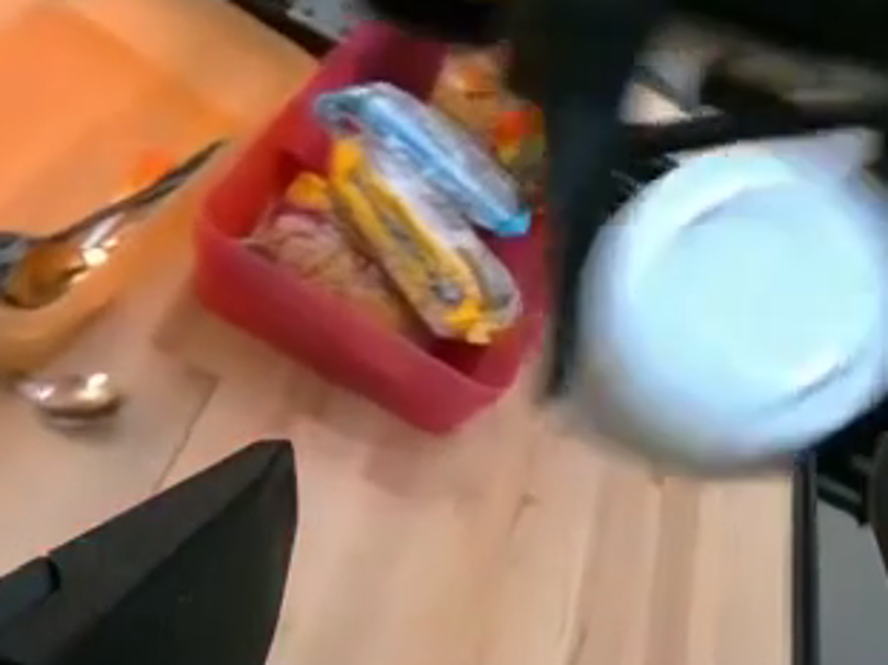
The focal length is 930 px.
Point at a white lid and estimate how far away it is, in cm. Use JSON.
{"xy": [755, 315], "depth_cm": 13.2}
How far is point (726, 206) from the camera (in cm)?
13.6
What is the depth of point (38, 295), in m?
0.44
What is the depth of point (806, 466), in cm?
63.8
